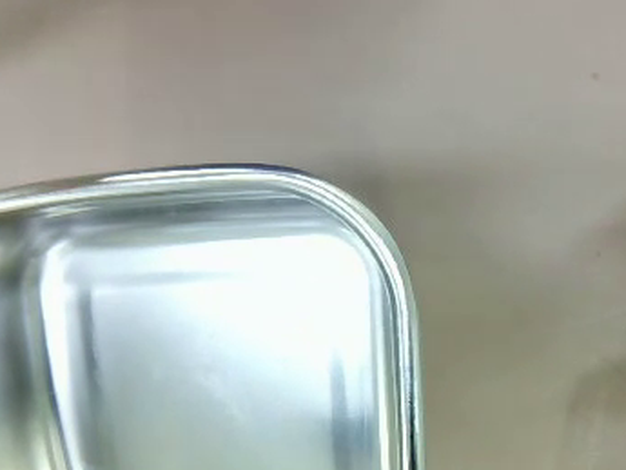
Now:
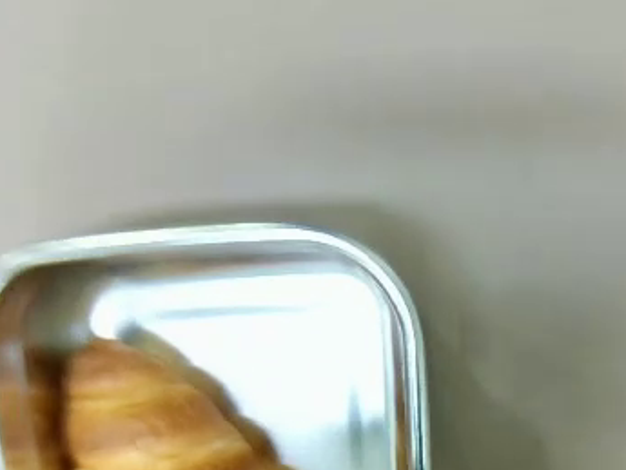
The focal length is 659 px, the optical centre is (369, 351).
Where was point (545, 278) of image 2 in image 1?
[473, 177]
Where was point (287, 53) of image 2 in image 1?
[308, 32]
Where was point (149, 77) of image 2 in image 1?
[214, 43]
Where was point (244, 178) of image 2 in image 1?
[277, 111]
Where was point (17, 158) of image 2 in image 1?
[111, 94]
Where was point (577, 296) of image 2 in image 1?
[495, 189]
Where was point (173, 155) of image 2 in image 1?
[229, 94]
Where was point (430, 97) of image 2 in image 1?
[400, 61]
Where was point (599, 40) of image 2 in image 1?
[511, 27]
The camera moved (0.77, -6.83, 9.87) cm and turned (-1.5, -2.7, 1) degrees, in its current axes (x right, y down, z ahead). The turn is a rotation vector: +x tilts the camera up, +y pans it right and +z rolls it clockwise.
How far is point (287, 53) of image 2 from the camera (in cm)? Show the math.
In image 1: (308, 32)
Lens distortion: too large to triangulate
Depth by eye ≈ 19.3 cm
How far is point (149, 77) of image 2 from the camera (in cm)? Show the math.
In image 1: (214, 43)
Lens distortion: too large to triangulate
Depth by eye ≈ 19.9 cm
